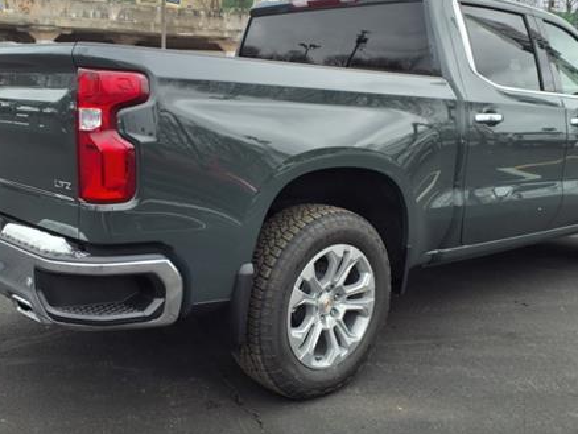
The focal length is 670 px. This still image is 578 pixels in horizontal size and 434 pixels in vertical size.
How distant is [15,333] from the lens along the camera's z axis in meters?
3.79

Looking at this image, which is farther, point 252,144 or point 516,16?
point 516,16

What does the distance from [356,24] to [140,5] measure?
115 feet

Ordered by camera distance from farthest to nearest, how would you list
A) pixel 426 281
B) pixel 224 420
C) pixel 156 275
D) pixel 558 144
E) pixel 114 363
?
pixel 426 281, pixel 558 144, pixel 114 363, pixel 224 420, pixel 156 275

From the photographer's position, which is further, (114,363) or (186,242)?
(114,363)

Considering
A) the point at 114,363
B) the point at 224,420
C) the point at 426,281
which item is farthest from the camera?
the point at 426,281

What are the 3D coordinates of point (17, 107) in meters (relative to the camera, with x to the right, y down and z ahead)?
(-1.03, -0.42, 2.57)

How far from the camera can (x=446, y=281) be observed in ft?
15.9

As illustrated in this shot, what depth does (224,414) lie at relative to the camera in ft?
9.49

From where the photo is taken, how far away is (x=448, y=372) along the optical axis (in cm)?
331

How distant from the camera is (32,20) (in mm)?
34270

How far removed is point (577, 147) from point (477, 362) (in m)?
1.63

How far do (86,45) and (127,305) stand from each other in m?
0.92

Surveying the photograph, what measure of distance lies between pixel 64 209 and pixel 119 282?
13.0 inches

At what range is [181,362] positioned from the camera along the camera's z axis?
3405 millimetres

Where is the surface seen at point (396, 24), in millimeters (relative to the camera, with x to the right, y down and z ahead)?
(578, -1035, 3553)

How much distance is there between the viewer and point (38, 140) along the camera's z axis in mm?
2483

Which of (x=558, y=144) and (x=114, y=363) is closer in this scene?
(x=114, y=363)

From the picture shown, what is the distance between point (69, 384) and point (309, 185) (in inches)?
56.9

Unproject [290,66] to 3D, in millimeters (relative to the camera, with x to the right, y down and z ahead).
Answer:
(8, -615, 2719)

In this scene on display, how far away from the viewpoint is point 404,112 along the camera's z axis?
313cm

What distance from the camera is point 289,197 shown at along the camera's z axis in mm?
3031

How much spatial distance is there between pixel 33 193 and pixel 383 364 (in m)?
1.87
